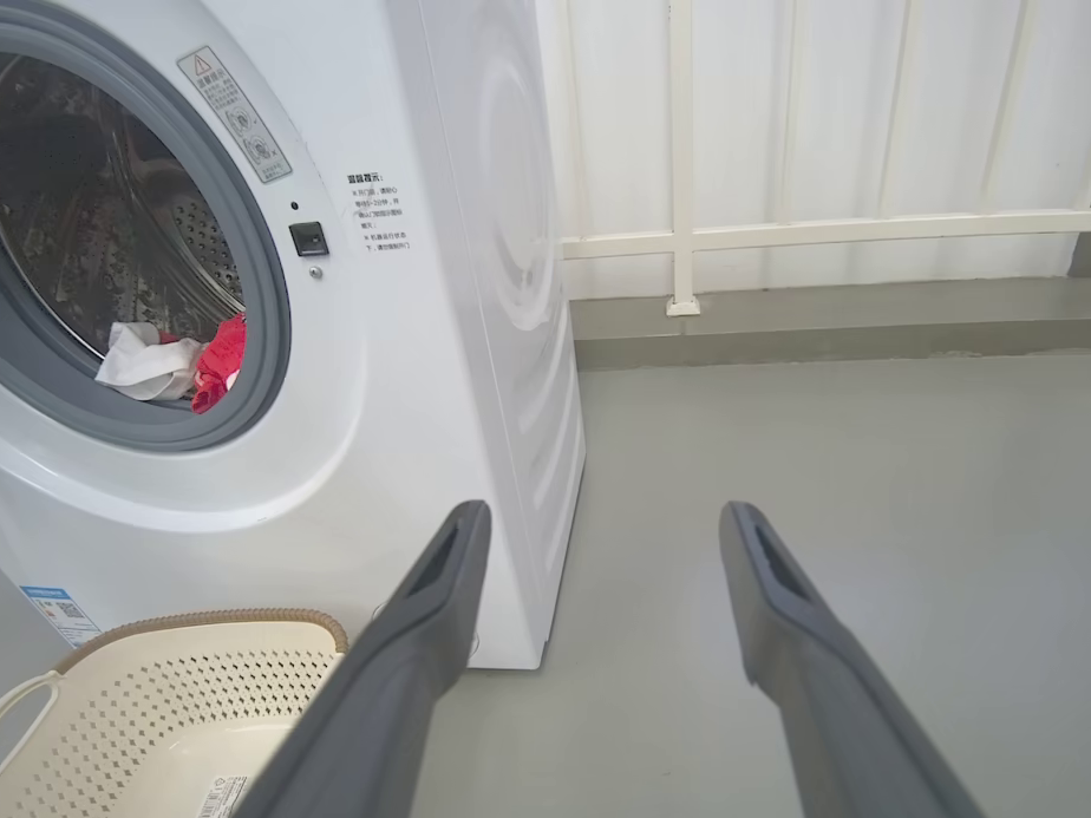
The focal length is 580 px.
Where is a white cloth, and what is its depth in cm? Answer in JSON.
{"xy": [148, 370], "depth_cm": 50.9}
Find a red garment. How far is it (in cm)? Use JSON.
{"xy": [222, 355], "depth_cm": 49.3}
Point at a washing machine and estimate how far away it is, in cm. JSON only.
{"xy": [358, 202], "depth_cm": 33.3}
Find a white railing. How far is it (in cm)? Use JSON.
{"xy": [688, 243], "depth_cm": 104.5}
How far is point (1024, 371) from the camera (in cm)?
94.2
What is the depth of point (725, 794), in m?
0.455
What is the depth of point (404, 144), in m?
0.315
